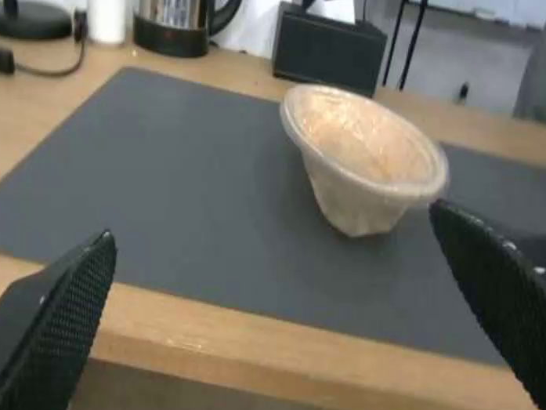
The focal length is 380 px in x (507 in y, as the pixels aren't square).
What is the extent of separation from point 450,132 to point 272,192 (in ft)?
1.477

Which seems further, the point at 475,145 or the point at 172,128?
the point at 475,145

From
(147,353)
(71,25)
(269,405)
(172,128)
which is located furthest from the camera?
(269,405)

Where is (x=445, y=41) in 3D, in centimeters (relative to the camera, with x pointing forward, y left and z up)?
(286.0, -123.9, 89.0)

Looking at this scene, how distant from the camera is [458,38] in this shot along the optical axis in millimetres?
2845

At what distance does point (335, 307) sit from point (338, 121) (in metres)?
0.216

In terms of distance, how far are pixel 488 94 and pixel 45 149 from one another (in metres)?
3.244

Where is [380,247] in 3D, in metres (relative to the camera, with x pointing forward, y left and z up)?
(0.367, -0.099, -0.030)

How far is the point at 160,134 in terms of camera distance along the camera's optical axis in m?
0.438

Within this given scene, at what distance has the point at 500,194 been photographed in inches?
20.84

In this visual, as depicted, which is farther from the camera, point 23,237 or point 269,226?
point 269,226

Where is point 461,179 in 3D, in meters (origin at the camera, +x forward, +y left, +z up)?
(0.544, -0.254, 0.027)

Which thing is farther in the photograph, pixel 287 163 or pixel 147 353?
pixel 287 163

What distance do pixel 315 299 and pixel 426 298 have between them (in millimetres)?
99

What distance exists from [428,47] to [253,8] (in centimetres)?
244.9

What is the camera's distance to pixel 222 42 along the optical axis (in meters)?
0.827

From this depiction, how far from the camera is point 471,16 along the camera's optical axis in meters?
2.627

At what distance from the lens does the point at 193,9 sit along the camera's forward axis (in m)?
0.676

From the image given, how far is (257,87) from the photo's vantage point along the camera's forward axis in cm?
66.0

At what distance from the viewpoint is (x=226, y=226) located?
0.334m

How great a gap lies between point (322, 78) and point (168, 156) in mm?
420

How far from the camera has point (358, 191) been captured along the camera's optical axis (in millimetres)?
308

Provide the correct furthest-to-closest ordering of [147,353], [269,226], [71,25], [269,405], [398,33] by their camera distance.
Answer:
[398,33] → [269,405] → [71,25] → [269,226] → [147,353]
